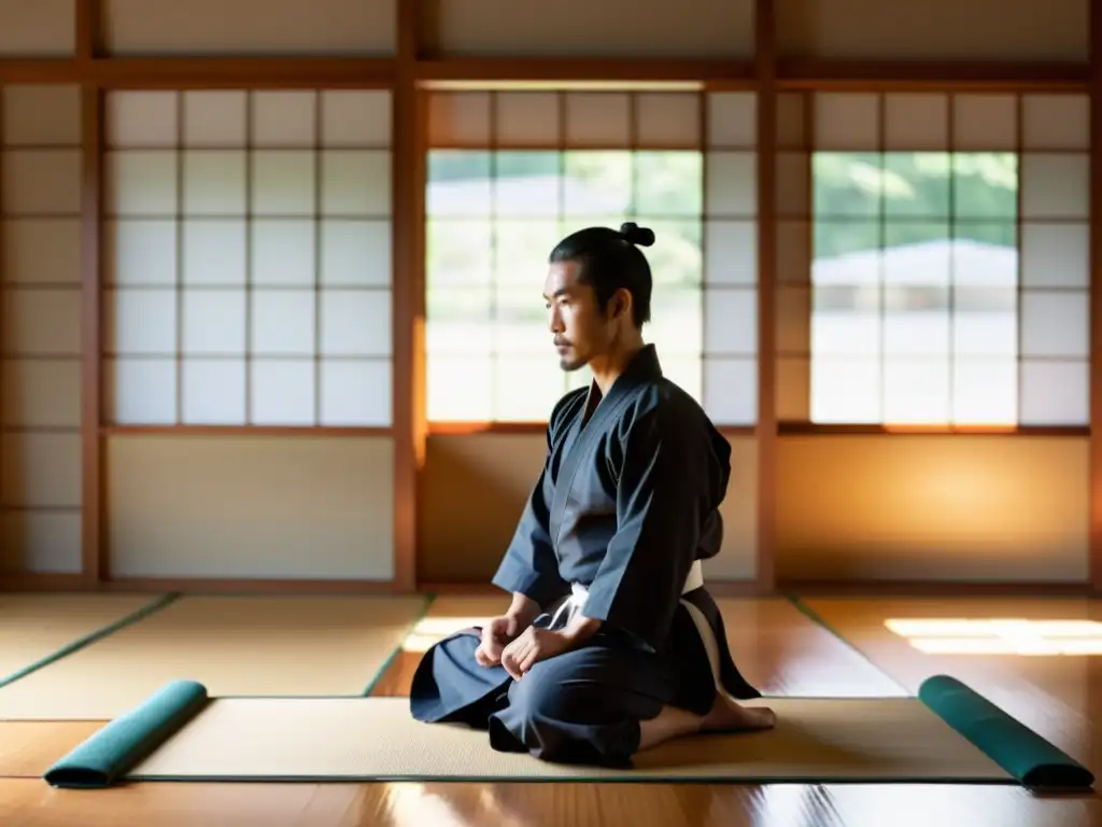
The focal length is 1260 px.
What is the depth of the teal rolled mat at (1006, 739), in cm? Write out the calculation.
Edges: (925, 679), (1086, 789)
Real span ≈ 42.3 cm
Span in pixels = √((1086 - 925)² + (789 - 679)²) = 195 px
Depth = focal length · real span / span in pixels = 1260 · 42.3 / 195 = 273.3 cm
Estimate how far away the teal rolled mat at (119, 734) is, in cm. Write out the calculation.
Edges: (60, 787), (200, 682)
Real span ≈ 37.2 cm
Span in pixels = √((200 - 60)² + (787 - 682)²) = 175 px
Depth = focal length · real span / span in pixels = 1260 · 37.2 / 175 = 267.8 cm
